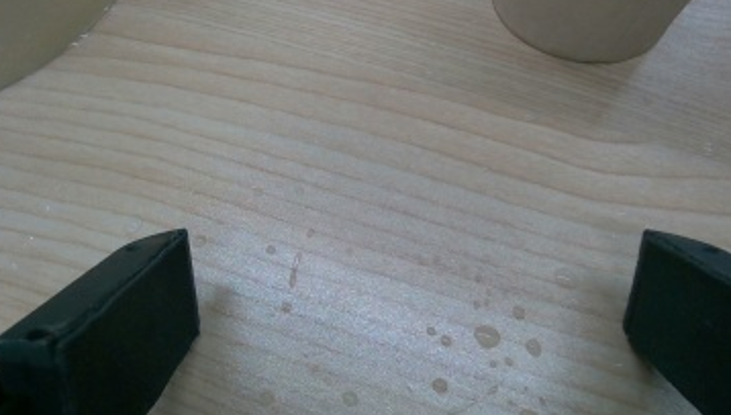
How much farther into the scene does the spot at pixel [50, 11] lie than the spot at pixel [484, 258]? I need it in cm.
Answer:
2.4
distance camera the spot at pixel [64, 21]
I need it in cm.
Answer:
13.2
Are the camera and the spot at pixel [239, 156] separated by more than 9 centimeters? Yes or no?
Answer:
yes
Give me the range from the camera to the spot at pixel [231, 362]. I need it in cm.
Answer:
9.5
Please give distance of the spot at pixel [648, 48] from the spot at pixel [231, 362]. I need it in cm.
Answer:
14.3
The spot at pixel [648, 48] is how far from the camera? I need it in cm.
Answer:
13.0
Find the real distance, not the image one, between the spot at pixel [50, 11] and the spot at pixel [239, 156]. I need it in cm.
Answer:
7.1
